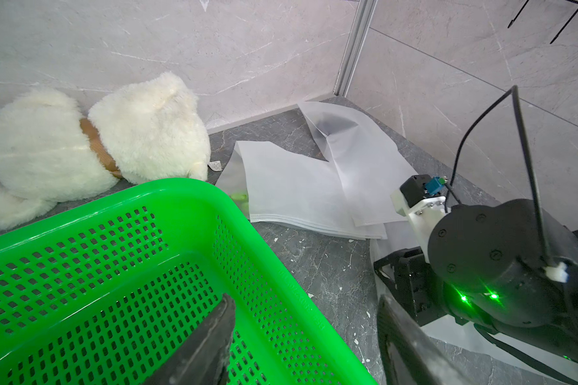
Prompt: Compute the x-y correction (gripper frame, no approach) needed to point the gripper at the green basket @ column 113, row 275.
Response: 0.210 m left and 0.101 m down

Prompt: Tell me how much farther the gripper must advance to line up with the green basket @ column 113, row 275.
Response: 0.111 m

